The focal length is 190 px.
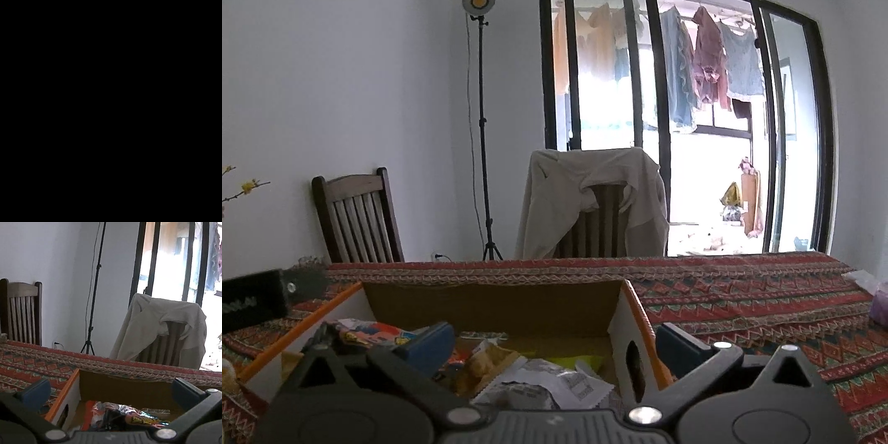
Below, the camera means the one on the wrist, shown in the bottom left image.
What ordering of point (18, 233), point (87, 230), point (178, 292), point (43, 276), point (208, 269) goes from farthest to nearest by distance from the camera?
point (208, 269) > point (178, 292) > point (87, 230) > point (43, 276) > point (18, 233)

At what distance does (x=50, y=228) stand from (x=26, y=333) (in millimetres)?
704

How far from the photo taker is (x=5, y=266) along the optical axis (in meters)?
0.726

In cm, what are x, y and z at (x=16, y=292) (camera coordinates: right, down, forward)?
(-44.7, -18.9, 80.6)

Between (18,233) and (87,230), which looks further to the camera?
(87,230)

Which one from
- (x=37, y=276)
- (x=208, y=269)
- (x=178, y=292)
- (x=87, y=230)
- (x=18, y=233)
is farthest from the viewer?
(x=208, y=269)

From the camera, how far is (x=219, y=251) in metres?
2.278

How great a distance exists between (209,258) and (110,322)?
5.342ft

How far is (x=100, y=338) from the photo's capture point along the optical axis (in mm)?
1891

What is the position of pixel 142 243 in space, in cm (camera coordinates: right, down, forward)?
(33.0, -93.7, 180.9)

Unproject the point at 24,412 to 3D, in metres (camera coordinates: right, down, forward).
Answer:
(-0.037, 0.034, 0.070)

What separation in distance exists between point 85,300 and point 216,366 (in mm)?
2494

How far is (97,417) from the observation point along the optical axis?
0.191 metres

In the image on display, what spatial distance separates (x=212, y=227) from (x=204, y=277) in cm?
100.6

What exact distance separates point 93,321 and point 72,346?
344mm

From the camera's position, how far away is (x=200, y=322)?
1.056 meters

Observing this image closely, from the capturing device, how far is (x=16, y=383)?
0.370m

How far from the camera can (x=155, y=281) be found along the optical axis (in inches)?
76.42

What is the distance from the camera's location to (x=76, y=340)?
191.8 centimetres

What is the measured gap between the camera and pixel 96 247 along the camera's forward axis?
1552 millimetres

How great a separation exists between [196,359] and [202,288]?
1.114 meters

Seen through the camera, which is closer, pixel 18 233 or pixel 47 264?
pixel 18 233

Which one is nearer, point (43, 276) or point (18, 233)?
point (18, 233)
